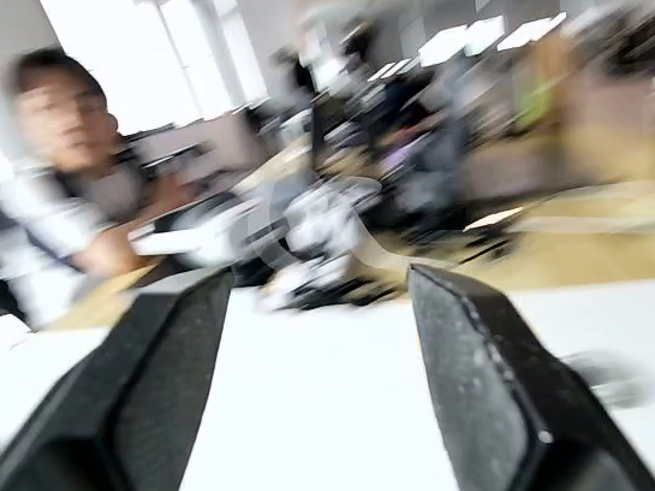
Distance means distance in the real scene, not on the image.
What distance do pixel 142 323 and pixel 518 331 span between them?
0.224 ft

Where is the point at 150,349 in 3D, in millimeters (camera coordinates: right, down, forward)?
(-31, 18, 62)

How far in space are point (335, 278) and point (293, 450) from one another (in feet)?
0.80

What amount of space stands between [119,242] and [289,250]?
0.41m

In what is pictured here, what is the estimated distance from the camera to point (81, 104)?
79.6cm

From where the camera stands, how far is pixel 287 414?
0.32 meters

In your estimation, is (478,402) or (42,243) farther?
(42,243)

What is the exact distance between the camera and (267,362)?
39.1cm

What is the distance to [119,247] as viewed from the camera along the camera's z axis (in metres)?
0.78

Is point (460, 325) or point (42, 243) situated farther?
point (42, 243)

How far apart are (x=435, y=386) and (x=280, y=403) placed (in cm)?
28.5

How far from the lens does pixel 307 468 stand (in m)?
0.27

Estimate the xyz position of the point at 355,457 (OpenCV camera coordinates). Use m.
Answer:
(0.021, 0.159, 0.271)

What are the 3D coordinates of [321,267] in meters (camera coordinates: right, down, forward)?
(-0.009, 0.032, 0.511)

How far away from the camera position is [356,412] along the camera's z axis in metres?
0.31

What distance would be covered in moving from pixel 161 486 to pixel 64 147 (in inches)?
38.41

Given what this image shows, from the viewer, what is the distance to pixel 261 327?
452 mm

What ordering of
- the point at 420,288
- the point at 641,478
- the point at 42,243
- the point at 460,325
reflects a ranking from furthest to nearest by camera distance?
the point at 42,243 > the point at 420,288 > the point at 460,325 > the point at 641,478

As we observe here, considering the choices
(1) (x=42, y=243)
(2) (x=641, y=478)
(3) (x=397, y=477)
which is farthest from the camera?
(1) (x=42, y=243)

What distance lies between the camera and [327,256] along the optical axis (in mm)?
534

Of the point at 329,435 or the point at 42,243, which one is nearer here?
the point at 329,435

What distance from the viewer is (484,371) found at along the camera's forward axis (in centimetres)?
6.3
